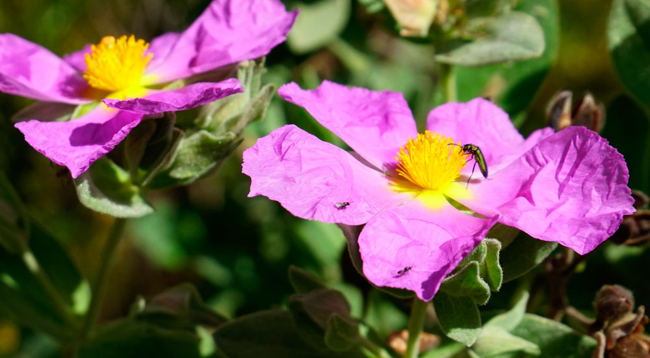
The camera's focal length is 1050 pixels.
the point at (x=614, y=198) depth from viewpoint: 12.5 cm.
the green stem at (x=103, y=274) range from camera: 15.9 cm.
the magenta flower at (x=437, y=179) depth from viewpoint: 13.7 cm.
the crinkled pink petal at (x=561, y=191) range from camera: 13.0 cm.
